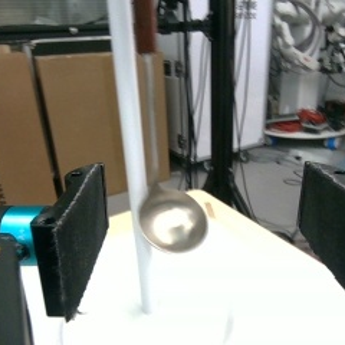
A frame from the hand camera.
Is the ladle bowl at [173, 220] more than 48 mm wide, edge to edge?
Yes

